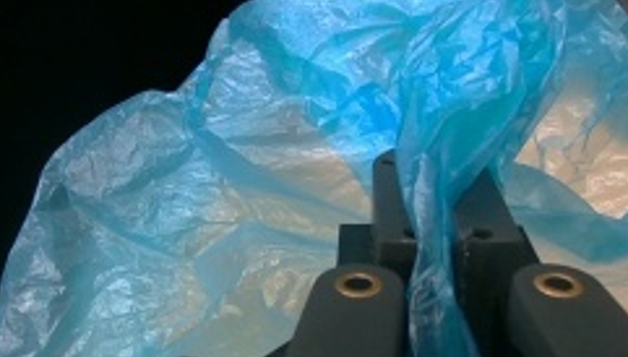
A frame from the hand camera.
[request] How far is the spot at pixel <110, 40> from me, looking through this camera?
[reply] The z-distance from the camera to the spot at pixel <110, 40> is 121.1 cm.
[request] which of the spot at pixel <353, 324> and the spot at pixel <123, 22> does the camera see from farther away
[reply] Of the spot at pixel <353, 324> and the spot at pixel <123, 22>, the one sitting further away is the spot at pixel <123, 22>.
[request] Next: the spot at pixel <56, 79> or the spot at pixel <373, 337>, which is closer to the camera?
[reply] Between the spot at pixel <56, 79> and the spot at pixel <373, 337>, the lens is nearest to the spot at pixel <373, 337>.
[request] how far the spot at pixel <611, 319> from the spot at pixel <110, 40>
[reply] Measured point to point, the spot at pixel <611, 319> and the spot at pixel <110, 40> are 127.0 cm apart.
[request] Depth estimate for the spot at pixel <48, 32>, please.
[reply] By my estimate, the spot at pixel <48, 32> is 112.1 cm from the camera.
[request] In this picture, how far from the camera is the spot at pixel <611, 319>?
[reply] The spot at pixel <611, 319> has a depth from the camera of 6.2 cm.
